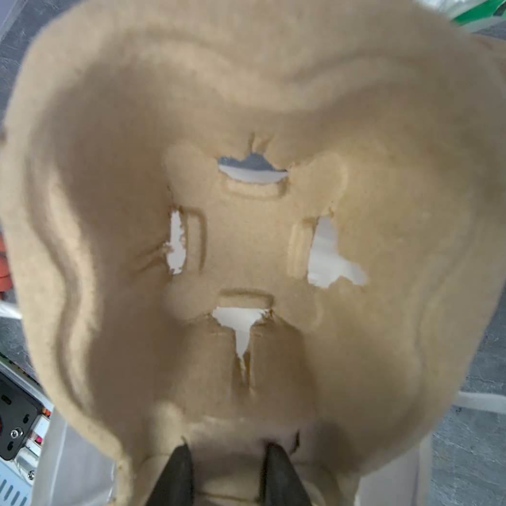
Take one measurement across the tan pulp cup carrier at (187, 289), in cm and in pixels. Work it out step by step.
True size ≈ 9.6 cm
Endpoints: (17, 289), (501, 289)
Size in the image = 501 - 17 = 484 px
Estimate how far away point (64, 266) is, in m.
0.064
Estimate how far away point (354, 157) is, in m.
0.075
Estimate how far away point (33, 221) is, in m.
0.059
